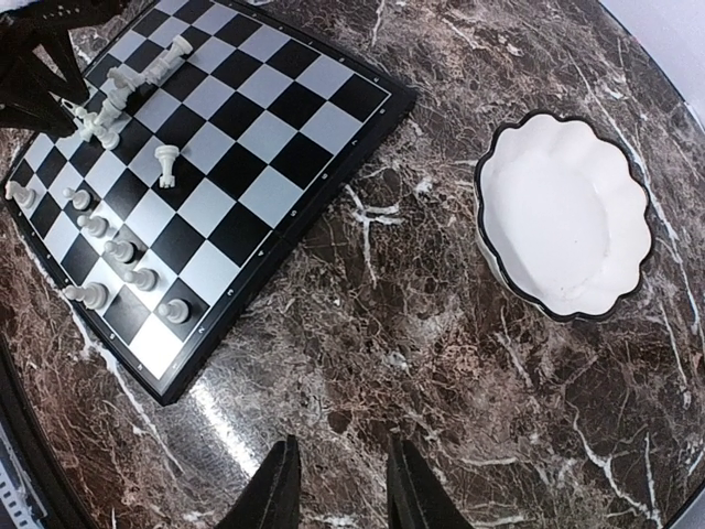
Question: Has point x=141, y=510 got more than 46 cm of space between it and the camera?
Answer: no

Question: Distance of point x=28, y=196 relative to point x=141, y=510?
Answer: roughly 27.9 cm

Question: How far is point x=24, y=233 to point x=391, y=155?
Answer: roughly 31.6 cm

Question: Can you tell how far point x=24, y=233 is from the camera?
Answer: roughly 24.8 cm

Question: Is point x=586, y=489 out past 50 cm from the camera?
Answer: no

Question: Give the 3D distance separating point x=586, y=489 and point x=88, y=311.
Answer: roughly 40.5 cm

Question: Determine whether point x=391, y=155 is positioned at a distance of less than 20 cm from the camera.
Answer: no

